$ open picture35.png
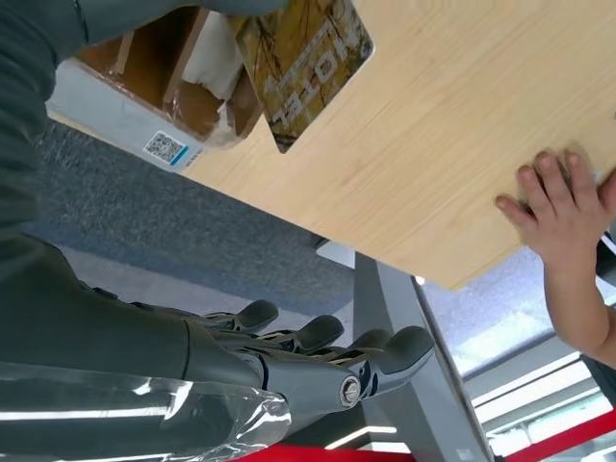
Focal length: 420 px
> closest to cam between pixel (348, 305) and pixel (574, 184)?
pixel (574, 184)
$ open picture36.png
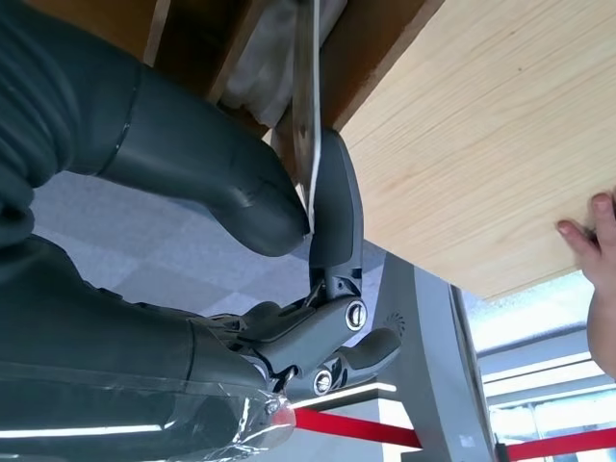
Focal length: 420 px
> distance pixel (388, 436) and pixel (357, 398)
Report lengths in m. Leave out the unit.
2.14
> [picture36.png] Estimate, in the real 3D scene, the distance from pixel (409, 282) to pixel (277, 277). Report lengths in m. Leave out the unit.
0.91
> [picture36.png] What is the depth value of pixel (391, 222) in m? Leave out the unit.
0.40
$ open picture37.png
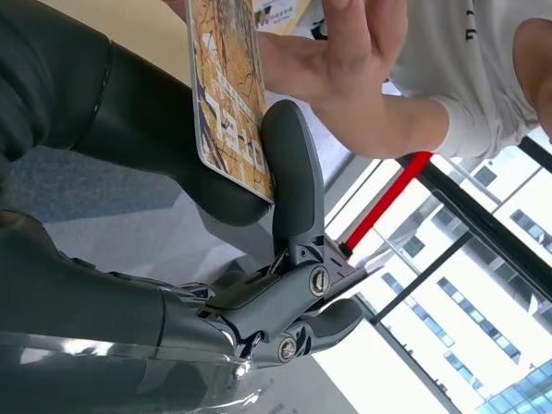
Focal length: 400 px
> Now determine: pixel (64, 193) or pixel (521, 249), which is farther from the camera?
pixel (521, 249)
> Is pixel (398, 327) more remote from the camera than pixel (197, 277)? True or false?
True.
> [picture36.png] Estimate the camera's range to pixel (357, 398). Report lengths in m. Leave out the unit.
3.08
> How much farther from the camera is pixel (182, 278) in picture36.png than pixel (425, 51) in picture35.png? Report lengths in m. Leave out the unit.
1.73
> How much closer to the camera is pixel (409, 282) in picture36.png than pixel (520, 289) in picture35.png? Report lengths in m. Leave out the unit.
1.07
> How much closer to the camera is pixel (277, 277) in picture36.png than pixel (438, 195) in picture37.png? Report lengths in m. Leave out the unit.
1.37
